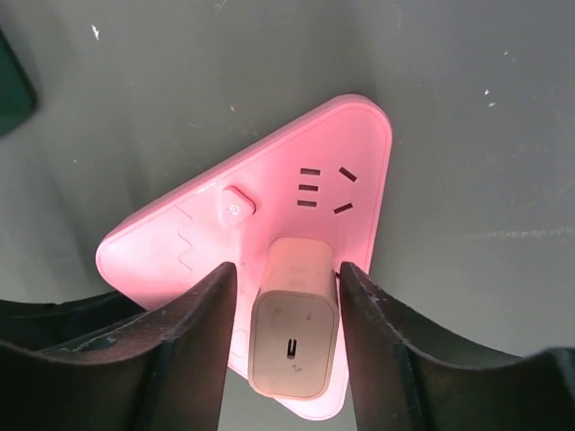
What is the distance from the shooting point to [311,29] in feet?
0.538

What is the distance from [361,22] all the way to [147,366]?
0.492 ft

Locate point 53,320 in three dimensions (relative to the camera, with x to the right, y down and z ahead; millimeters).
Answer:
(-114, 51, 190)

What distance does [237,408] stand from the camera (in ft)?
0.799

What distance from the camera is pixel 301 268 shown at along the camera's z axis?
13.4cm

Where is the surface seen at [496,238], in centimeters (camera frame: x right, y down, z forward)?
(9.2, 1.0, 16.8)

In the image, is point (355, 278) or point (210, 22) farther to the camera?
point (210, 22)

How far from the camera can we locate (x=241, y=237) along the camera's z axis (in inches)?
6.28

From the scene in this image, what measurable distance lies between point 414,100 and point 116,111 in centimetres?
14.7

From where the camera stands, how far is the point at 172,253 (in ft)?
0.539

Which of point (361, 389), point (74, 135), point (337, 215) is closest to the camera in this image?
point (361, 389)

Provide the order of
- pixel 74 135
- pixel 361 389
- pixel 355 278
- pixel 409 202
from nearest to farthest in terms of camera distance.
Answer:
1. pixel 361 389
2. pixel 355 278
3. pixel 409 202
4. pixel 74 135

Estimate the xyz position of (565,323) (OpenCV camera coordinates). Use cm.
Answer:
(12.6, 4.9, 17.1)

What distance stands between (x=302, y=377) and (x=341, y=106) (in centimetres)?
9.5

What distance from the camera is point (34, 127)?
0.220 m

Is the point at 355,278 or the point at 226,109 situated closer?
the point at 355,278

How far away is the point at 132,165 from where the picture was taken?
0.210 metres

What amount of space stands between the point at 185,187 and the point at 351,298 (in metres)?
0.082

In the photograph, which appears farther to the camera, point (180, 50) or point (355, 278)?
point (180, 50)

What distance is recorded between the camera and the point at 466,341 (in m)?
0.078

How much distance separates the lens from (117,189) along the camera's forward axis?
21.7 centimetres

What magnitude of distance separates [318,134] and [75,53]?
0.465 ft

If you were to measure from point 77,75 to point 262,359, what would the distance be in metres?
0.173
